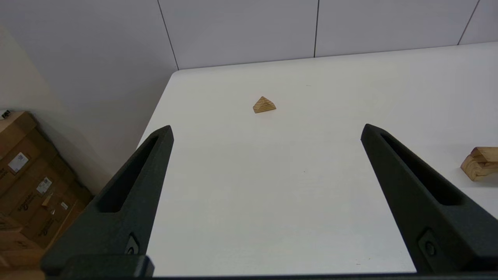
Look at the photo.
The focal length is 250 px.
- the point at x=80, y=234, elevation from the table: 0.262 meters
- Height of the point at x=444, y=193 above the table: 0.251 meters
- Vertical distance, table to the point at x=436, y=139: 0.000 meters
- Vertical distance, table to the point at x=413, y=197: 0.248 meters
